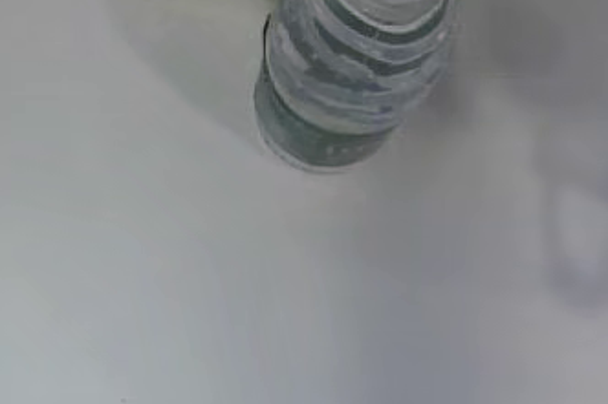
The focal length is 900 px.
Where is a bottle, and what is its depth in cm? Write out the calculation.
Position in the image: (358, 44)
Opposite edges: (274, 11), (449, 51)
Span in pixels = √((449 − 274)² + (51 − 11)²) = 180 px
Real span ≈ 5.7 cm
Distance = focal length × real span / span in pixels = 900 × 5.7 / 180 = 28.5 cm
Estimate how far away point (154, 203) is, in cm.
39.3
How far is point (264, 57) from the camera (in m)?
0.32
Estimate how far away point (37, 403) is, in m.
0.39
